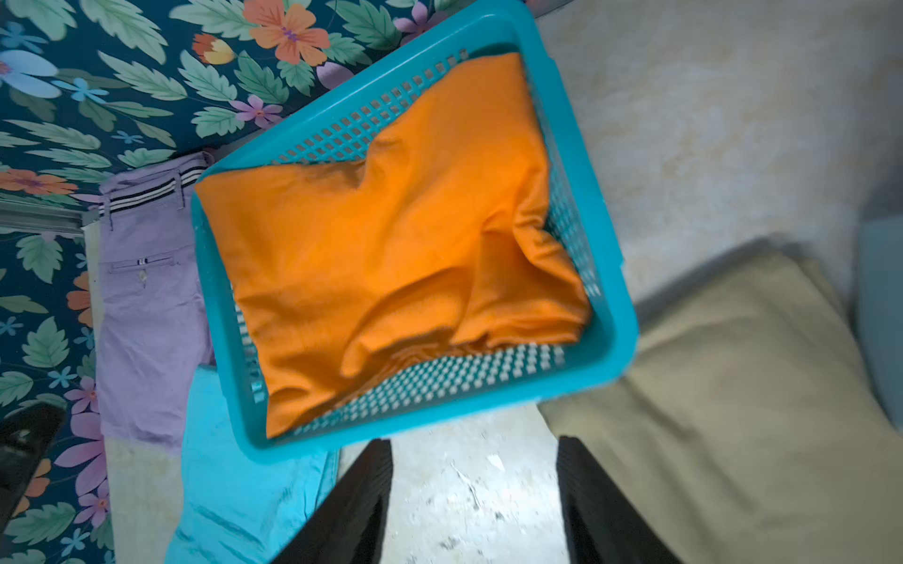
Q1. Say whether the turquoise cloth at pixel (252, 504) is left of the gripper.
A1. yes

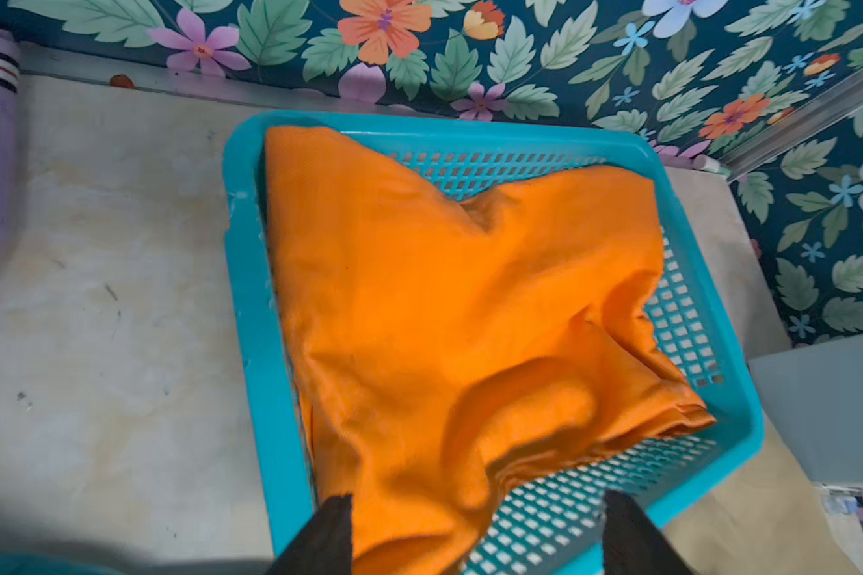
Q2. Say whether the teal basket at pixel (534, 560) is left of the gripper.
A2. no

